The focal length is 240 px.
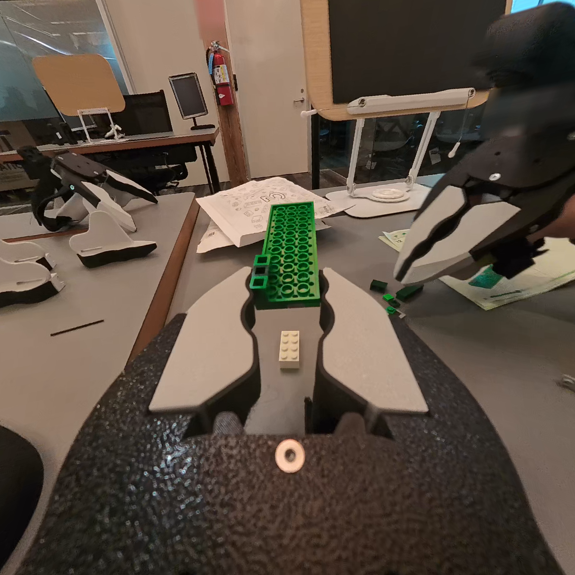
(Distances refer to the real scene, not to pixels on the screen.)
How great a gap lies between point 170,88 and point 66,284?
3733mm

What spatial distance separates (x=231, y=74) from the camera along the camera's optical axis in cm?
194.7

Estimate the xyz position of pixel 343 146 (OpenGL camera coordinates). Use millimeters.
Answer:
(896, 2239, -3859)

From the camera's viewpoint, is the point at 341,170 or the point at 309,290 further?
the point at 341,170

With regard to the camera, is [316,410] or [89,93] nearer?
[316,410]

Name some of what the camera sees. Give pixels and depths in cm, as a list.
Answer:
- fire extinguisher [220,77]: 184.3 cm
- white brick [289,348]: 19.9 cm
- white stand [414,102]: 38.6 cm
- long green plate [292,248]: 14.3 cm

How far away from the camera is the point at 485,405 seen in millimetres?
162

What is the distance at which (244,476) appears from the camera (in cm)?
4.7

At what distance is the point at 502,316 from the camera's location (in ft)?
0.74

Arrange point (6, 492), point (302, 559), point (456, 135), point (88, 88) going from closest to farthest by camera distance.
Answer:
point (302, 559) < point (6, 492) < point (88, 88) < point (456, 135)

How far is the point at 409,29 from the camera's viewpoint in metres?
0.36

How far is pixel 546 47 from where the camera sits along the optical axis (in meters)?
0.12

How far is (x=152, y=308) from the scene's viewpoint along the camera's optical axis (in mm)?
228

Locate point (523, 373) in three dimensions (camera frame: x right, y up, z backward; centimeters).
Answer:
(17.3, -6.4, -17.9)

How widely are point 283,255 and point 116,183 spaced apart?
441mm

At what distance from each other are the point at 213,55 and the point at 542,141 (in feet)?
7.72

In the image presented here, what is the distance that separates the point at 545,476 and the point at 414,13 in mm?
557

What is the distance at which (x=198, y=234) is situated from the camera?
0.43m
